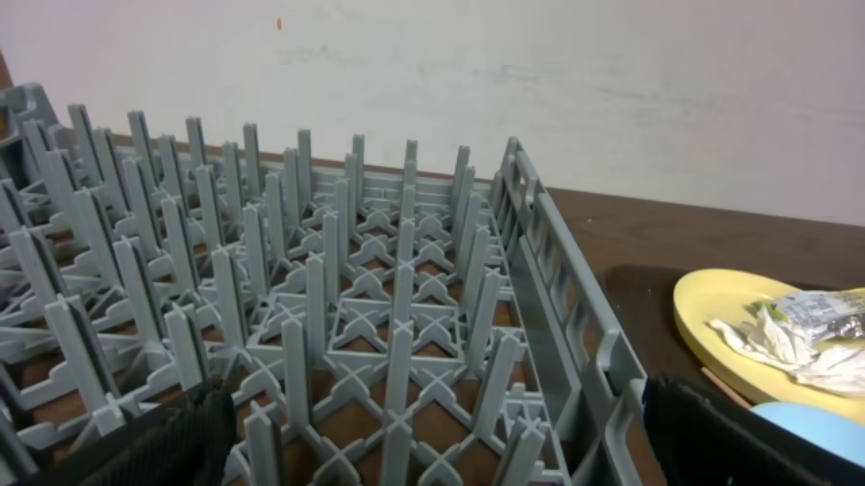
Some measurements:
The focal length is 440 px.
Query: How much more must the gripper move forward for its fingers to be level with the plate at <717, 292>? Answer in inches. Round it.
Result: Roughly 11 in.
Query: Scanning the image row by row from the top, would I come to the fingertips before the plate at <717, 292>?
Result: No.
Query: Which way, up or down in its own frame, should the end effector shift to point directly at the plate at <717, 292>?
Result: Down.
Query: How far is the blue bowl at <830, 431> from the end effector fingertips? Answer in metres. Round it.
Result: Roughly 0.30 m.
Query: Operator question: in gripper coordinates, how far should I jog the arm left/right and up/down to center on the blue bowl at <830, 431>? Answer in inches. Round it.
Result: Right by 9 in, then down by 6 in.
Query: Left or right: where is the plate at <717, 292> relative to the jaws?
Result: Right.
